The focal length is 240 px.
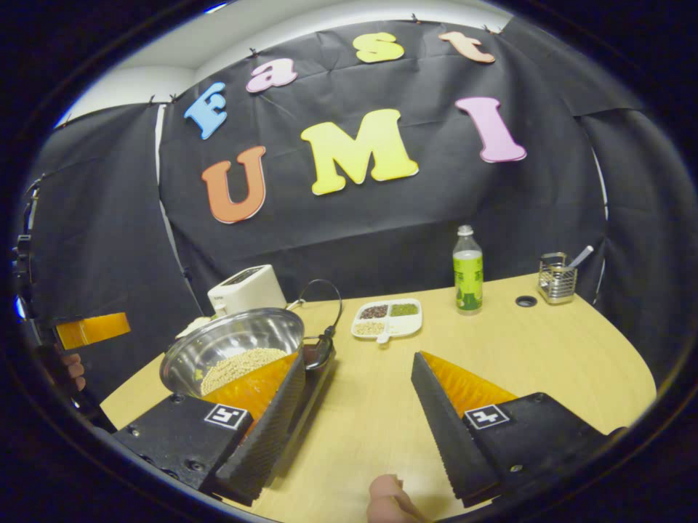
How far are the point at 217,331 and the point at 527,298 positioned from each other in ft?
2.301

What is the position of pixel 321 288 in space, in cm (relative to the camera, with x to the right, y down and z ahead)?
(-10.2, 11.2, 83.8)

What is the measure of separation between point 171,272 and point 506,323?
3.721 ft

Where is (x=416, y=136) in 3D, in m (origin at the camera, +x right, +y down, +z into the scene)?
(0.218, -0.474, 0.650)

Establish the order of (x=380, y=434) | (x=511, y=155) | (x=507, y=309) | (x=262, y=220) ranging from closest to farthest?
(x=380, y=434) → (x=507, y=309) → (x=511, y=155) → (x=262, y=220)

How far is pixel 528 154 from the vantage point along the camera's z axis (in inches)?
21.26

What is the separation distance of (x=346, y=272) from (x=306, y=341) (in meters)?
0.364

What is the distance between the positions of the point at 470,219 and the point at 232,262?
0.892m

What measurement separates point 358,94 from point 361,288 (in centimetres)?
82.5

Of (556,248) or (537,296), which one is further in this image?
(556,248)

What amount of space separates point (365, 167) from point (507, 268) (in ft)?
2.033

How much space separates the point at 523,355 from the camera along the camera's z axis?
27.8 cm

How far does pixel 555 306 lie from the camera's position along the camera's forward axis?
359 mm

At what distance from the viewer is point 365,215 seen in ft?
2.460

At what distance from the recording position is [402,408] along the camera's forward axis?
0.866ft

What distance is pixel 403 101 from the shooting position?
622mm

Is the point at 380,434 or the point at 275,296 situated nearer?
the point at 380,434

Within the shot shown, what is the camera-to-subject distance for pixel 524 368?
0.250m

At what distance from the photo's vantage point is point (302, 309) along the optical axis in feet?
2.205

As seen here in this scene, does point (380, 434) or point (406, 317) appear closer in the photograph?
point (380, 434)

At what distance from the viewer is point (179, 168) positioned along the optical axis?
725 millimetres

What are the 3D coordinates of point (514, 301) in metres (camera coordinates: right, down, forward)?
(0.387, 0.105, 0.442)

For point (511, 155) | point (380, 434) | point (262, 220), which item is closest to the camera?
point (380, 434)
